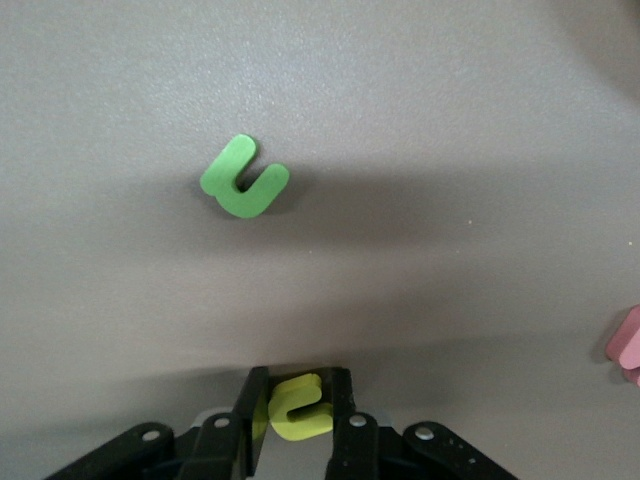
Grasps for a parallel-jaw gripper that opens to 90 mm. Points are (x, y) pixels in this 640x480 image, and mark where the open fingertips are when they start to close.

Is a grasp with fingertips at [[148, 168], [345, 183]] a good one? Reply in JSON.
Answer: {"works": true}

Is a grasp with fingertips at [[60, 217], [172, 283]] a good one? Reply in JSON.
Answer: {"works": false, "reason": "misses"}

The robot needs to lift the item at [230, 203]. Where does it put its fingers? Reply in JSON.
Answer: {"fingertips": [[194, 133], [295, 222]]}

